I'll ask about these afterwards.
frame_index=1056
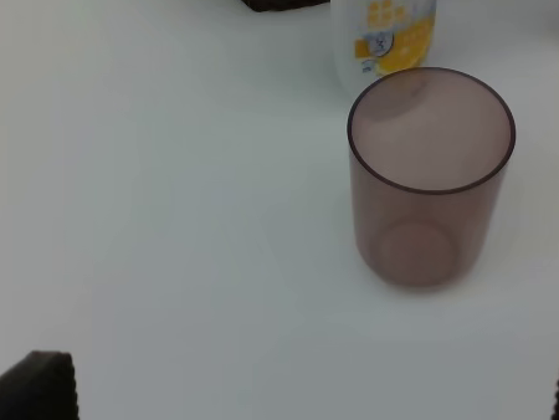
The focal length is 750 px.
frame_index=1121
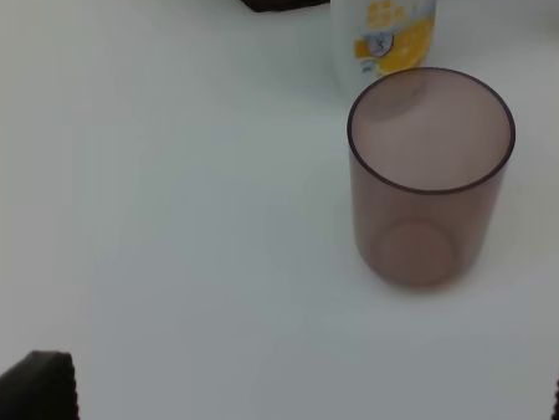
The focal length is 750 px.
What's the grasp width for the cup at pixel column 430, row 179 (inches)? 2.6
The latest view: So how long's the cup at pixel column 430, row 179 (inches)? 4.4
